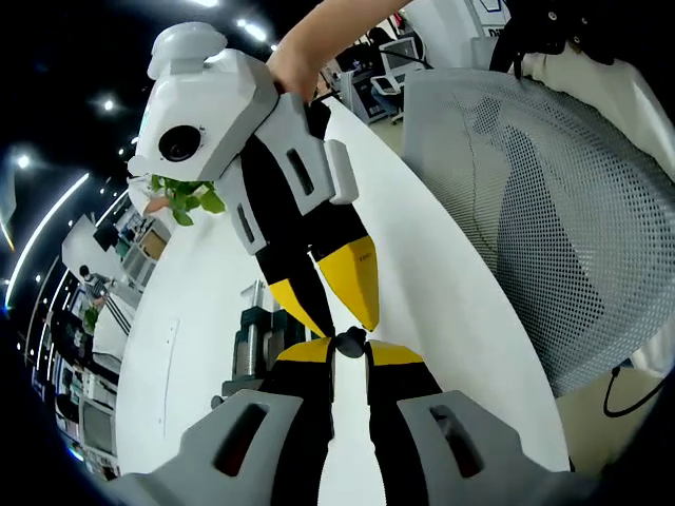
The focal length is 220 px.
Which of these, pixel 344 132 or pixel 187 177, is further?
pixel 344 132

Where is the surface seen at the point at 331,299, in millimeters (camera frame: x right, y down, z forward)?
(-16, 62, 250)

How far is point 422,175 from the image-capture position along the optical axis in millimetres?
341

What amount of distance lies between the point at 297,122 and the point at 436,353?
0.19 m

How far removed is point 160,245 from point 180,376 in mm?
5037

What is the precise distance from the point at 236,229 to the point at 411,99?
13.00 inches

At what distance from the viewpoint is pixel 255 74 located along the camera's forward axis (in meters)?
0.08

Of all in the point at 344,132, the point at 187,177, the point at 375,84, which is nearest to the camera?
the point at 187,177

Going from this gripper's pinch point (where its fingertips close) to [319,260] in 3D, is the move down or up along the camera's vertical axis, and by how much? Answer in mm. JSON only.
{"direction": "up", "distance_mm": 51}

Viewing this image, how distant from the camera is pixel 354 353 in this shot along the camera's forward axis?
125mm

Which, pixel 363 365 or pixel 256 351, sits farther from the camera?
pixel 256 351

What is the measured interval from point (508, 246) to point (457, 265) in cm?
6.6

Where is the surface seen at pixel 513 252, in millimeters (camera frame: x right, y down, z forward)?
(174, 7, 185)

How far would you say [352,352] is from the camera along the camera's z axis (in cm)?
12.5

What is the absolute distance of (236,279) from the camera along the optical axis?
14.69 inches

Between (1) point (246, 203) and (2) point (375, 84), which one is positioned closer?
(1) point (246, 203)

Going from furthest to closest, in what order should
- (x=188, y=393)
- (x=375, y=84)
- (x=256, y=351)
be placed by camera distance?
(x=375, y=84) > (x=188, y=393) > (x=256, y=351)

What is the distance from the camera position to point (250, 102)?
3.07 inches

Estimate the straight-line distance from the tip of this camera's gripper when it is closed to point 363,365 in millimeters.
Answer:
86

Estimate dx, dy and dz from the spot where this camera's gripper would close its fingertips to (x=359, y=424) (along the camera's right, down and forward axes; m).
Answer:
(0.008, 0.094, 0.030)

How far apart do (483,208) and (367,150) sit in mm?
319

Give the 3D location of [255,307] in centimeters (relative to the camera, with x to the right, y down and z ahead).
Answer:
(-10.2, 7.0, 23.3)

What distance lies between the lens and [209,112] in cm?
7.1

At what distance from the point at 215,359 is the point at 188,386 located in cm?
9.7

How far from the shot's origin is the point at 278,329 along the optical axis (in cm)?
22.4

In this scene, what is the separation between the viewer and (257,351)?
0.21m

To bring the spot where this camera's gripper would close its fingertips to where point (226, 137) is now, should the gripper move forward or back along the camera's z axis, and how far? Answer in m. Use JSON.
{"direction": "back", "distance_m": 0.025}
